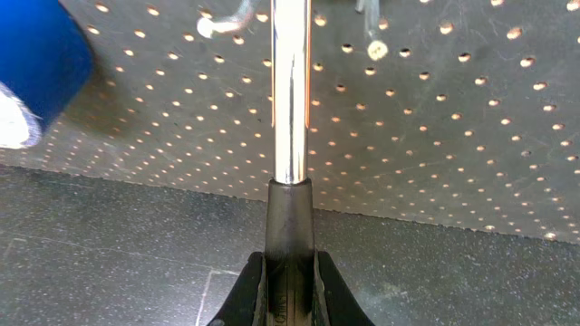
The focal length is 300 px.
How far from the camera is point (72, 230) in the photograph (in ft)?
1.035

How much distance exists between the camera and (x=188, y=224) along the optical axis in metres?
0.309

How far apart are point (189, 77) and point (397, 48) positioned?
0.112m

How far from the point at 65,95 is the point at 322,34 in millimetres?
134

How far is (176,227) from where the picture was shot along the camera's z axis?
1.013 ft

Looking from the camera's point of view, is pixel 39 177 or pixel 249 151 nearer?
pixel 249 151

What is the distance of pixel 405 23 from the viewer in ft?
0.396

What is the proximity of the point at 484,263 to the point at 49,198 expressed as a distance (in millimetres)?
458

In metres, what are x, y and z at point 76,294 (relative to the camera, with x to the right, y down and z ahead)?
(-0.209, 0.128, 0.291)

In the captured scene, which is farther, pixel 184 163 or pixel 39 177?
pixel 39 177

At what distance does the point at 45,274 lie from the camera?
0.300 meters

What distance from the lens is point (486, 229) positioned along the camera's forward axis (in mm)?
278

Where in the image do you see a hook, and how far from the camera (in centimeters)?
(218, 24), 13.6 centimeters

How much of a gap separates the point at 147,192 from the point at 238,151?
15.4cm

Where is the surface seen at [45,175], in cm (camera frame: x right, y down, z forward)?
(-28.2, 1.1, 34.2)

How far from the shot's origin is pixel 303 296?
0.088 meters

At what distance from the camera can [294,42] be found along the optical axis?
7.6 centimetres

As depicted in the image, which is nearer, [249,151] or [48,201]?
[249,151]
